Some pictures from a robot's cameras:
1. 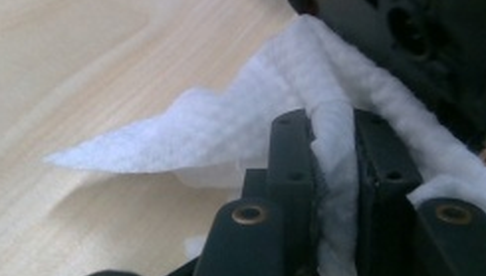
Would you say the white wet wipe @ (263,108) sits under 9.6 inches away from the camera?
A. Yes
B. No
A

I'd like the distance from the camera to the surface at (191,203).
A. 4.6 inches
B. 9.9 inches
A

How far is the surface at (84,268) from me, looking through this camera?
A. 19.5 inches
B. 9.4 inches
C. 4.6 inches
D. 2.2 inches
C

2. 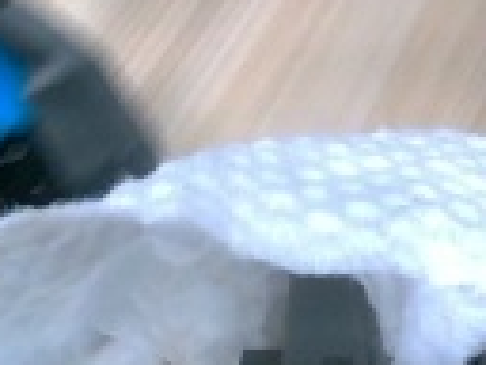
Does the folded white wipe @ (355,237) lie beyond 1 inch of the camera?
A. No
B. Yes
B

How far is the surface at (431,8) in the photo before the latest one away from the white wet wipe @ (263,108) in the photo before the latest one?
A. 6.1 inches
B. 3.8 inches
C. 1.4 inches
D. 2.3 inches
D

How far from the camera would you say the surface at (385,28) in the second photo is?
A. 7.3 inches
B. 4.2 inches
A

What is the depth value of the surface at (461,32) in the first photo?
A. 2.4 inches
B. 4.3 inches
A

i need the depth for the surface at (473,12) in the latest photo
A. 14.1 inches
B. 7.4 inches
B

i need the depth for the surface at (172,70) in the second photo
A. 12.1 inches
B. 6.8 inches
B

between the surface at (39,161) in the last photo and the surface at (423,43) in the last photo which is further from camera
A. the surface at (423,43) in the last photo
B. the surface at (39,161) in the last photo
A

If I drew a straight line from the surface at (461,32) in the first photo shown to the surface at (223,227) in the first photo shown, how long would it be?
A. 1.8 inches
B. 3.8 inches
A

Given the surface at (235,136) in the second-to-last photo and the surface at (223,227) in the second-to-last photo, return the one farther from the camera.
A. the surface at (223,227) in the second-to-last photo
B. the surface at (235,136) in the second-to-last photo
B

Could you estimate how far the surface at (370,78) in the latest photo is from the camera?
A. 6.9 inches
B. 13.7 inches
A

